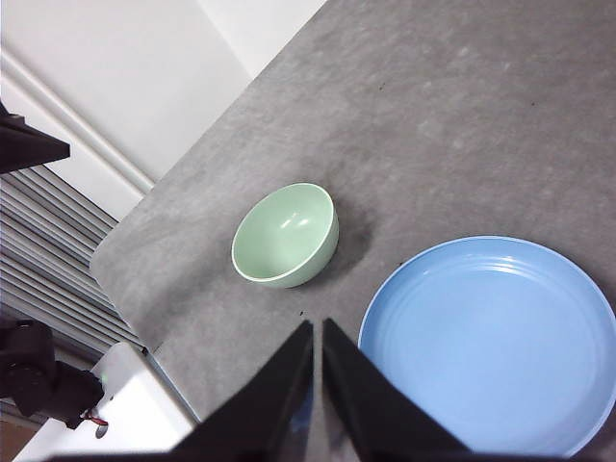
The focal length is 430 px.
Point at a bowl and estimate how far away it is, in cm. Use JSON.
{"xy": [285, 235], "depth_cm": 55.9}
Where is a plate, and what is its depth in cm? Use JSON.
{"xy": [488, 344], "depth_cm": 35.6}
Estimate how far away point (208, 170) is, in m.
0.747
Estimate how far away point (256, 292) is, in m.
0.526
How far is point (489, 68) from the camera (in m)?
0.549
